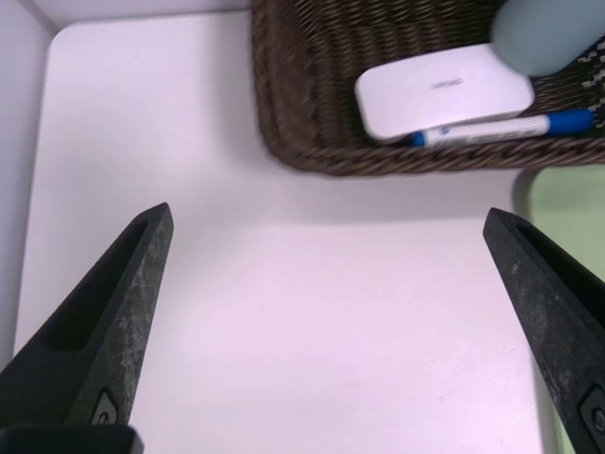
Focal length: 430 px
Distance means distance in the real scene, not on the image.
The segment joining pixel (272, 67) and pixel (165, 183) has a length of 153 mm.
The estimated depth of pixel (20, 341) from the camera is 354 mm.
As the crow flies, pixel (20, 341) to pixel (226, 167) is 228 mm.
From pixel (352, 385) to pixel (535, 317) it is 254 mm.
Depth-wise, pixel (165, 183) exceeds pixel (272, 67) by 92 mm.
